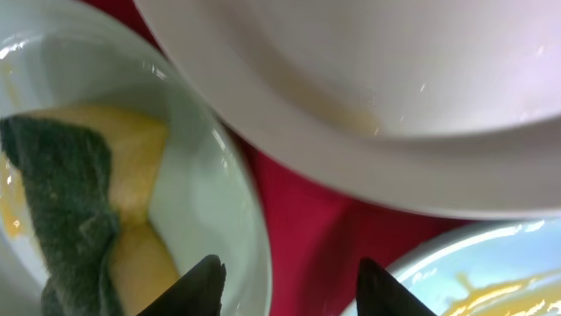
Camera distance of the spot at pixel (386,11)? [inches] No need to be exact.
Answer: 4 inches from the camera.
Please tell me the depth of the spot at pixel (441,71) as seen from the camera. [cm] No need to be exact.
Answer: 9 centimeters.
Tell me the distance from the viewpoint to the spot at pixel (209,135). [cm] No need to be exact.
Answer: About 12 centimeters.
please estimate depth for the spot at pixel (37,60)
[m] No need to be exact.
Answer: 0.13 meters.
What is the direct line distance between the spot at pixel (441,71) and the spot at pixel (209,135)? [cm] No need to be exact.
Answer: My estimate is 8 centimeters.
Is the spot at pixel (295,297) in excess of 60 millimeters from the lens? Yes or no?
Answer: yes
